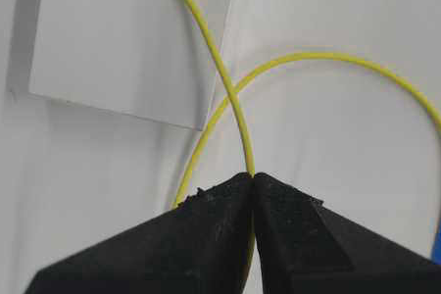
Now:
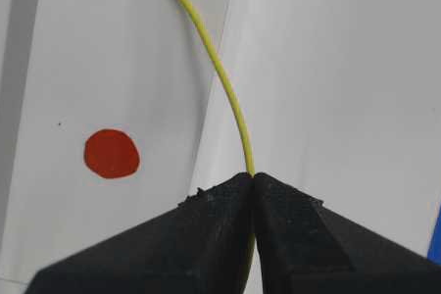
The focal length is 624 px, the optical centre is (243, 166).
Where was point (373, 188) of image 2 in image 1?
[420, 13]
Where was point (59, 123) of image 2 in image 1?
out of view
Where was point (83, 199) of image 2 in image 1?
[119, 4]
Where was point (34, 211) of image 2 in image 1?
[68, 16]
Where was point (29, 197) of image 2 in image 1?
[63, 1]
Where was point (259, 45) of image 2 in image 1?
out of view
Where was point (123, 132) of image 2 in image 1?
out of view
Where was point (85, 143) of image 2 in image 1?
out of view
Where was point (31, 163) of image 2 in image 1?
out of view
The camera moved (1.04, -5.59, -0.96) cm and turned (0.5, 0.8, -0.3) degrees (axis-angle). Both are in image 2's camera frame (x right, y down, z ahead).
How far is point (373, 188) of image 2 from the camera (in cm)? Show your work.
Match in image 1: (420, 13)
Lens distortion: small
Corrected for the turn = (420, 13) rotated by (-0.5, -0.8, 0.3) degrees = (411, 20)
Shift in y = 20 - 188 = -168 px
Pixels from centre = 20 - 166 = -146 px
Depth = (focal length · move down - pixels from centre · move ahead) / shift = (624 · (-5.59) - (-146) · (-0.96)) / (-168) = (-3488.16 - 140.16) / (-168) = -3628.32 / (-168) = 21.6 cm
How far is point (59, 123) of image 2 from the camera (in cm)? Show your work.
Match in image 1: out of view, so can't triangulate
Depth ≈ 18.6 cm
